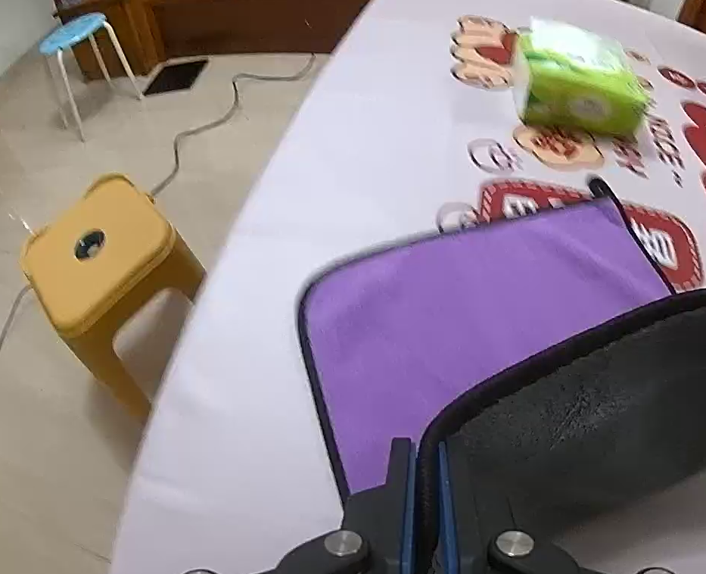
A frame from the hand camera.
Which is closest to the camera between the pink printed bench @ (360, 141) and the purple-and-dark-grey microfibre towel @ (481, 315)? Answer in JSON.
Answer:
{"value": "purple-and-dark-grey microfibre towel"}
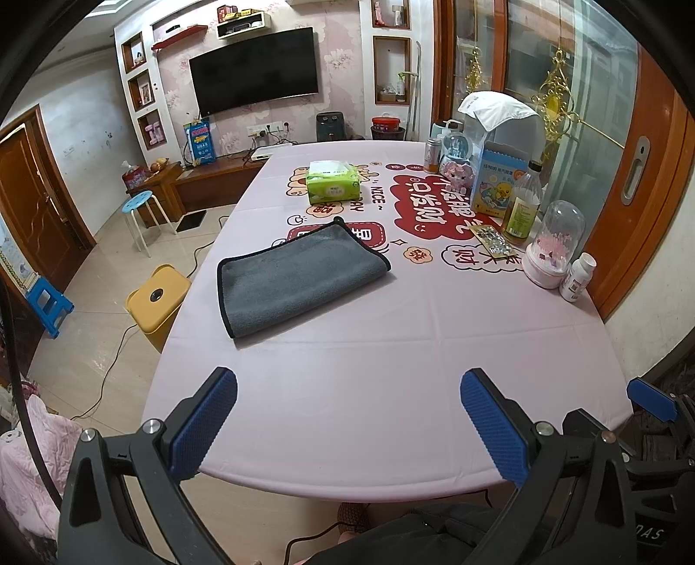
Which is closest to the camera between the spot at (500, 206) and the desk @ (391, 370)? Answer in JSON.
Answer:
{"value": "desk @ (391, 370)"}
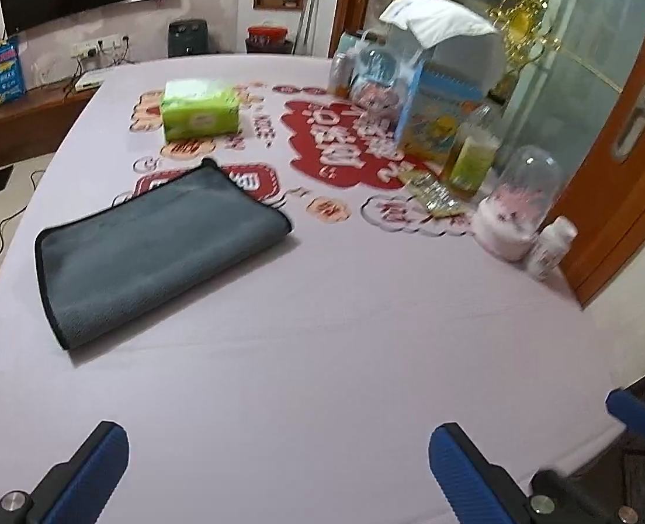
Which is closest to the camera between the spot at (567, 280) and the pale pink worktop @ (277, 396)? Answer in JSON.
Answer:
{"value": "pale pink worktop @ (277, 396)"}
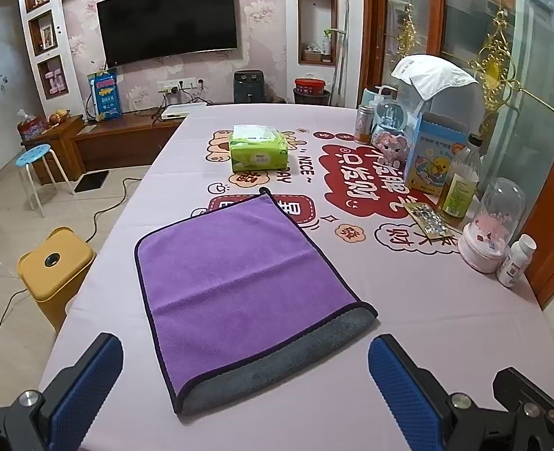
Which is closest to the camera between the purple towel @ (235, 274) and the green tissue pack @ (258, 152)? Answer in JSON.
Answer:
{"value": "purple towel"}
